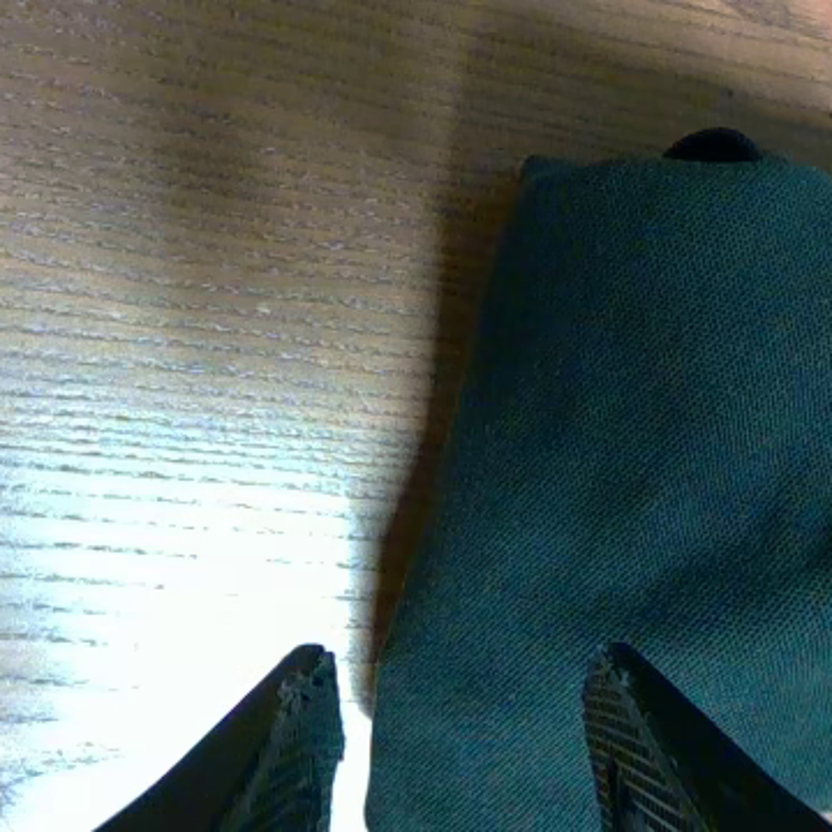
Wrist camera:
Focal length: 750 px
**Question:** aligned with the dark cloth at column 821, row 454 within 4.2 cm?
**Answer:** No.

**Question:** Compute the distance along the gripper's forward axis from the finger tips to the dark cloth at column 821, row 454. Use cm.
**Answer:** 6.3 cm.

